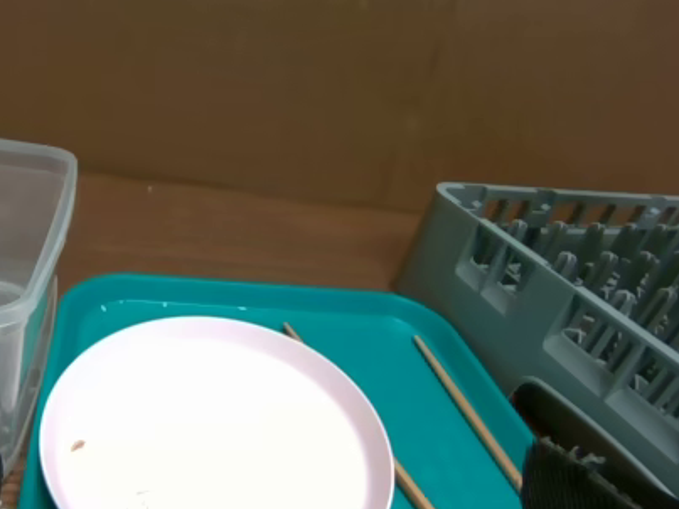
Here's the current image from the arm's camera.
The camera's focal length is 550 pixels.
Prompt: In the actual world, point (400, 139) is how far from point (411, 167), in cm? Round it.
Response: 4 cm.

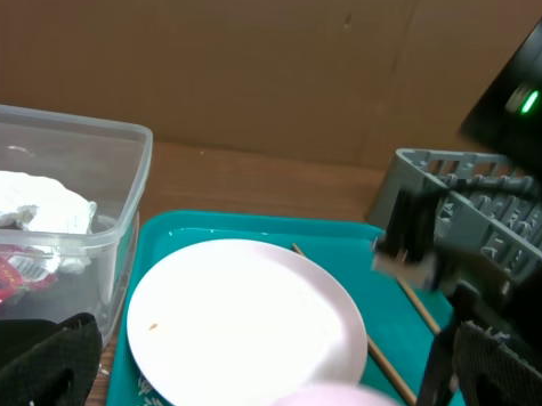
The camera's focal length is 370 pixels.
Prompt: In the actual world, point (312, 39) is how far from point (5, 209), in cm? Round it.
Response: 44 cm.

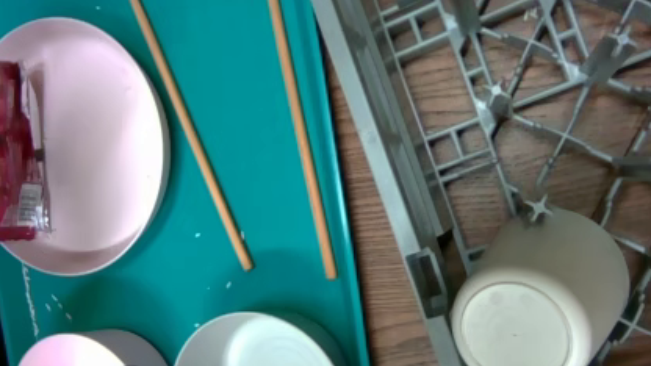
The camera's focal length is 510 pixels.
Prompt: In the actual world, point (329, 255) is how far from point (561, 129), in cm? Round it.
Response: 16 cm.

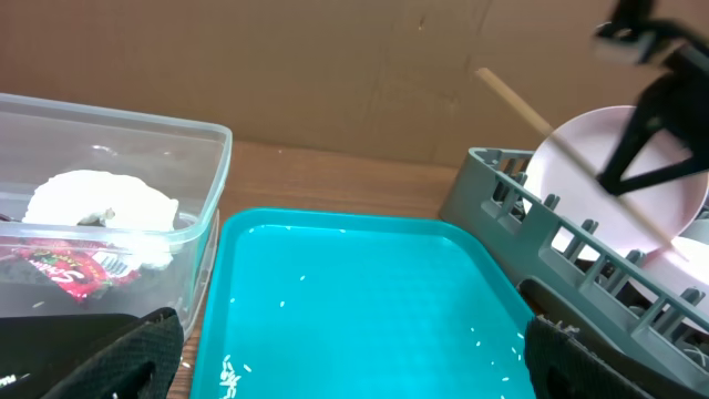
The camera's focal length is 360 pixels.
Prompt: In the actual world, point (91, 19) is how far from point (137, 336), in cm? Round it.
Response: 57 cm.

